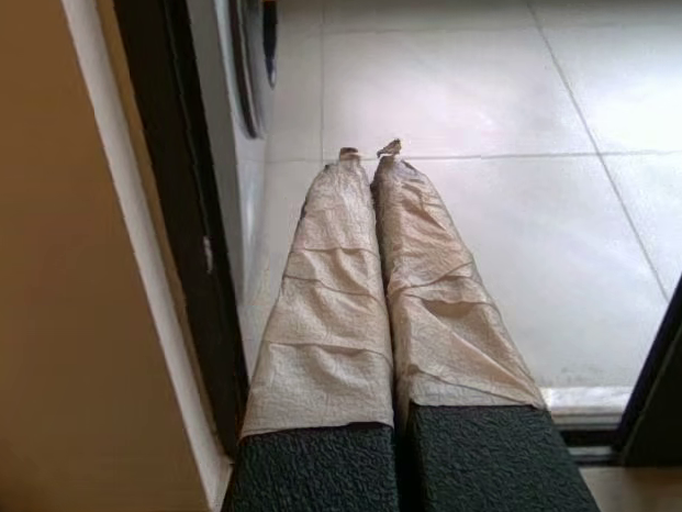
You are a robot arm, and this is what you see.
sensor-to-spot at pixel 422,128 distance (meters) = 1.66
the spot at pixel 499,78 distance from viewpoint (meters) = 1.78
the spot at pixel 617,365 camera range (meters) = 1.19
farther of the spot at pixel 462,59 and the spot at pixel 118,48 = spot at pixel 462,59
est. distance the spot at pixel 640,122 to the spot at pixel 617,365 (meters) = 0.70
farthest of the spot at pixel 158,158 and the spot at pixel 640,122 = spot at pixel 640,122
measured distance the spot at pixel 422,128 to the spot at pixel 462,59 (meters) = 0.31
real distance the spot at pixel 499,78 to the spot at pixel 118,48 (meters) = 1.41
